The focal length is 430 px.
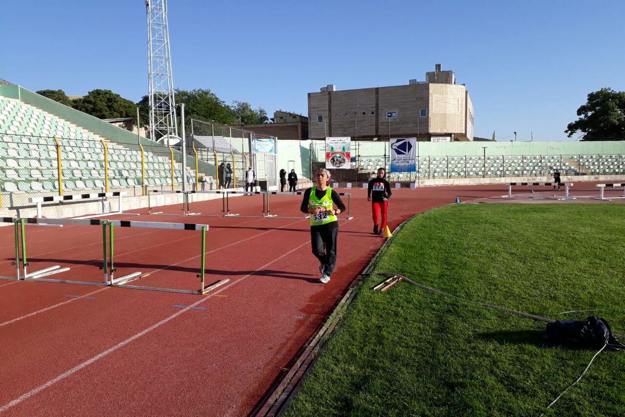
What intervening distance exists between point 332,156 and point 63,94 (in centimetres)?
5491

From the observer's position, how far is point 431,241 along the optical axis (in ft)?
31.6

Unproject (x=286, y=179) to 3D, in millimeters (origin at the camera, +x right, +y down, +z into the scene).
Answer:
(-2144, -2447, 35500)

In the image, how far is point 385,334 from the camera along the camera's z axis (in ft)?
14.4

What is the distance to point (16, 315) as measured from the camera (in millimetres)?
5293

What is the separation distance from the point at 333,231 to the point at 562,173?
45519 millimetres

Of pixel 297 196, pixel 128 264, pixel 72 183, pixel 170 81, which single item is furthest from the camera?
pixel 170 81

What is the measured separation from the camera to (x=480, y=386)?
3.32 meters

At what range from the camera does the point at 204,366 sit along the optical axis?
3914 millimetres

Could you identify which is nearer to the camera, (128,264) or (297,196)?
(128,264)

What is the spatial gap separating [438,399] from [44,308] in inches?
197

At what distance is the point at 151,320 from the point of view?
512cm

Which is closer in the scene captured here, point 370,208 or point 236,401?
point 236,401

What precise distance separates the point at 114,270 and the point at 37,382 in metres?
3.20

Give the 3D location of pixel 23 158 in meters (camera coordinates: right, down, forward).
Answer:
(-11.01, -1.91, 16.25)

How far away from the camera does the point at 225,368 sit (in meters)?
3.87

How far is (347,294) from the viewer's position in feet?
19.2

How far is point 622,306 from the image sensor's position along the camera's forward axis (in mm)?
5074

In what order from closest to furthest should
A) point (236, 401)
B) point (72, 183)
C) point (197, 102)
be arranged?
point (236, 401)
point (72, 183)
point (197, 102)

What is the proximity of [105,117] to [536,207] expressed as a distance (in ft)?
207

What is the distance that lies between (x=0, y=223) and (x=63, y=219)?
8.66 meters

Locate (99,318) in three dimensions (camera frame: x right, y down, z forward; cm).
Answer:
(-259, 134, 518)

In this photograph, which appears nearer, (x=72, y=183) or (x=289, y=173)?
(x=72, y=183)
